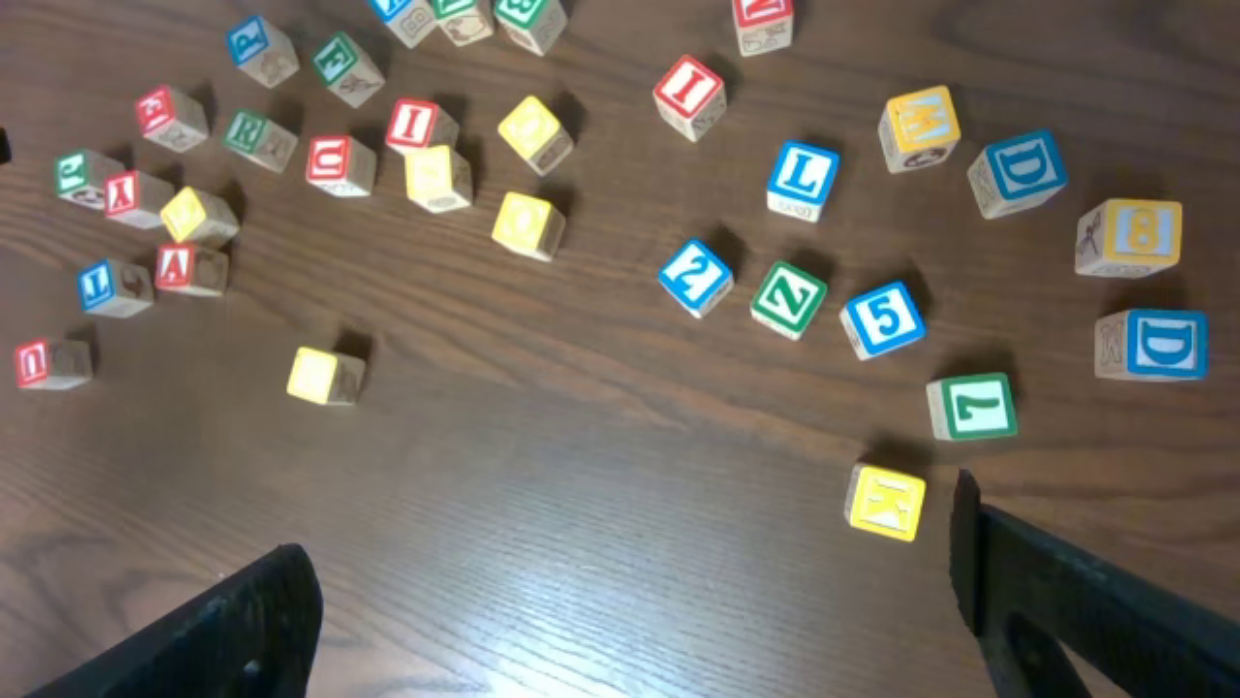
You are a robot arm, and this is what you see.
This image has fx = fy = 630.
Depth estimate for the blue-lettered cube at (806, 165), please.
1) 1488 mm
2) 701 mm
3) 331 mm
3) 331 mm
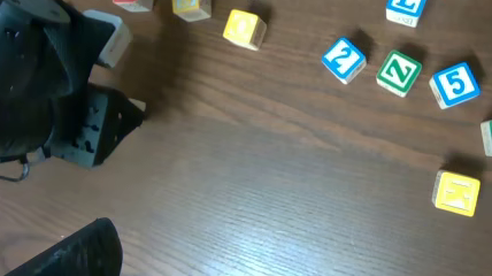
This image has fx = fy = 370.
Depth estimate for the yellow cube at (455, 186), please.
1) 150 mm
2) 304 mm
2) 304 mm
